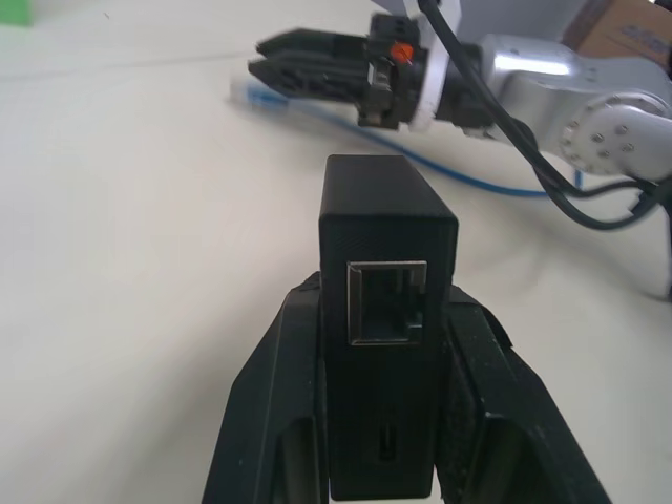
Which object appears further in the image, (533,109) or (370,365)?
(533,109)

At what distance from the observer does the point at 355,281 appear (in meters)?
0.065

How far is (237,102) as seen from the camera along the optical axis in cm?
30.0

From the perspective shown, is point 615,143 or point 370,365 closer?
point 370,365

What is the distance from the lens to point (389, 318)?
2.61 inches

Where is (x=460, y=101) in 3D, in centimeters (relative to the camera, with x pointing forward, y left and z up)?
(24.5, -7.4, 9.1)

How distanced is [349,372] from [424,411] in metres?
0.015

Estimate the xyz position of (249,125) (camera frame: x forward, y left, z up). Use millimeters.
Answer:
(285, 60, 89)

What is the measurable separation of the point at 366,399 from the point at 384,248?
0.086ft

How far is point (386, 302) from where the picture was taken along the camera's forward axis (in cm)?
6.6

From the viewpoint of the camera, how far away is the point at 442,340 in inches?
2.70

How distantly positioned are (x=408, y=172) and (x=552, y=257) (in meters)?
0.269

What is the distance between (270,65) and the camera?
255 millimetres

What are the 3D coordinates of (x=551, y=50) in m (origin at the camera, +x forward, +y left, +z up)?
(0.241, -0.127, 0.120)

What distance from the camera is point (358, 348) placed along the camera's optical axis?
2.65 inches

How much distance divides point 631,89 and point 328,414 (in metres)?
0.251

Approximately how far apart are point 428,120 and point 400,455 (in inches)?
8.48

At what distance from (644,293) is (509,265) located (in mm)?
134

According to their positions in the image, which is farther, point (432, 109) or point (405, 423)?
point (432, 109)

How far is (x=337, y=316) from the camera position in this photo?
0.218 feet

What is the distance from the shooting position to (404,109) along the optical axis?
244mm
